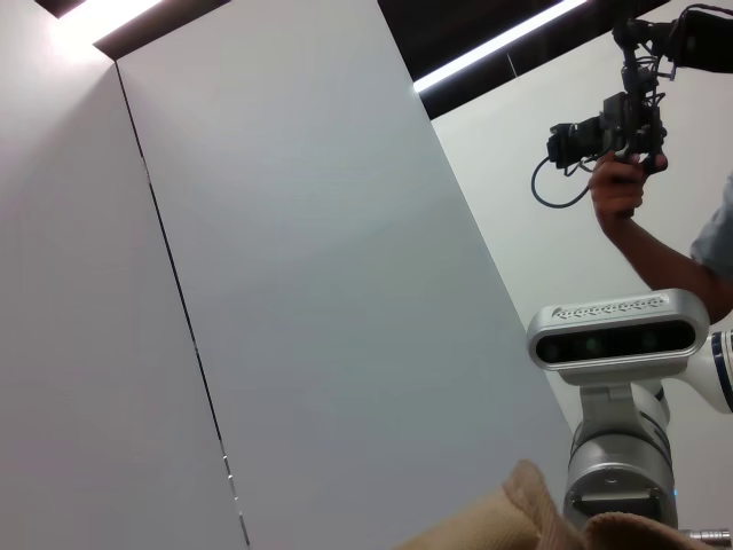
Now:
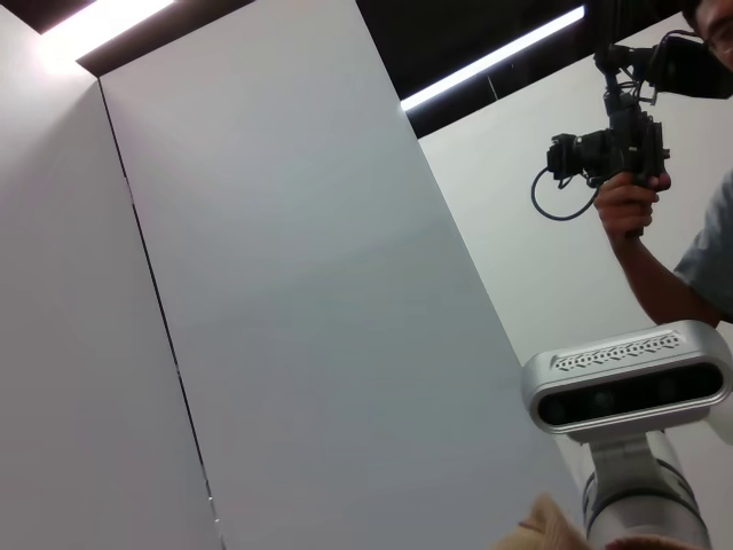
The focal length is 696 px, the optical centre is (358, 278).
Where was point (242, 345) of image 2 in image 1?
[257, 323]
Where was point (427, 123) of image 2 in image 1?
[442, 102]
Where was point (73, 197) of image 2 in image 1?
[93, 179]
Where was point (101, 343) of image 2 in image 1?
[121, 321]
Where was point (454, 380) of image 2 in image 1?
[464, 357]
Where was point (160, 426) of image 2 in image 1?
[180, 401]
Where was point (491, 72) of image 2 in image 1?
[510, 49]
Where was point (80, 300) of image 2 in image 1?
[101, 280]
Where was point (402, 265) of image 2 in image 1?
[414, 244]
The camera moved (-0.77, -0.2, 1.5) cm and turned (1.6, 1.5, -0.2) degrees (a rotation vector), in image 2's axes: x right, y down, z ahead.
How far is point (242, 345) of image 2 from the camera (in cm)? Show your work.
Match in image 1: (257, 323)
Lens distortion: small
Corrected for the turn = (257, 323) rotated by (-1.6, -1.5, 0.2) degrees = (238, 342)
Disparity in x = 238 - 242 = -4 px, too small to triangulate
Depth by eye ≈ 89.9 cm
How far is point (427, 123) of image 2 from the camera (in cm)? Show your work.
Match in image 1: (442, 102)
Lens distortion: small
Corrected for the turn = (442, 102) rotated by (-1.6, -1.5, 0.2) degrees = (424, 123)
Disparity in x = 424 - 427 = -3 px, too small to triangulate
Depth by eye ≈ 394.6 cm
